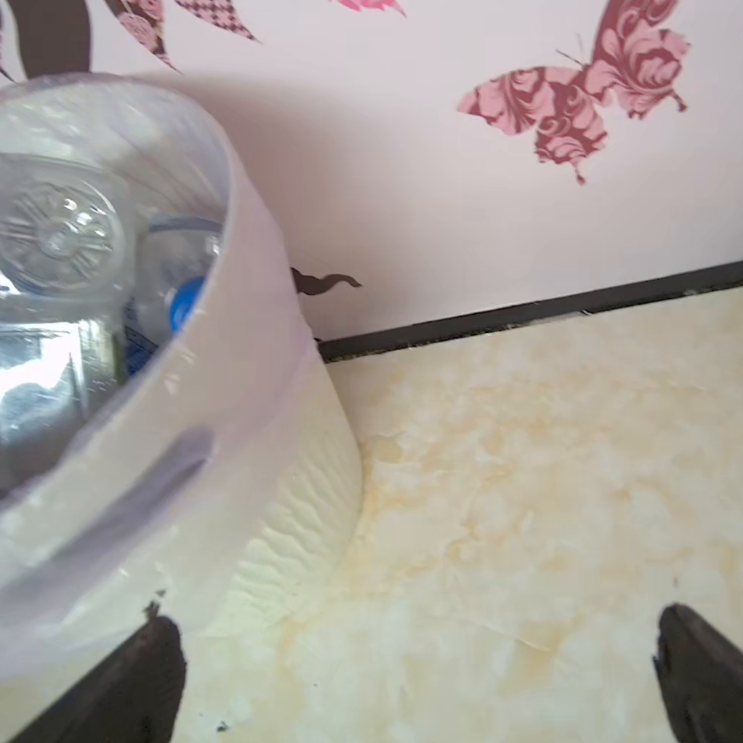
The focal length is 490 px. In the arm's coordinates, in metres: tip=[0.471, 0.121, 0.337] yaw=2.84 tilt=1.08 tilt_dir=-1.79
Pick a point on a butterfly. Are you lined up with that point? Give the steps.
Butterfly: pixel (579, 105)
Spot straight below the gripper: (487, 697)
Offset right in the image ≈ 0.115 m
Offset up in the image ≈ 0.364 m
Image right, in the arm's axes = (cos(yaw), sin(yaw)) = (cos(2.84), sin(2.84)) = (-0.955, 0.297)
Image up, in the arm's axes = (-sin(yaw), cos(yaw)) = (-0.297, -0.955)
Move = offset right × image right + offset up × image up = 0.115 × (-0.955, 0.297) + 0.364 × (-0.297, -0.955) = (-0.218, -0.313) m
New position = tip + move = (0.471, 0.121) + (-0.218, -0.313) = (0.253, -0.192) m
Distance to move = √((-0.218)² + (-0.313)²) = 0.381 m
Lined up (within 0.02 m)? 0.381 ≥ 0.02, so no
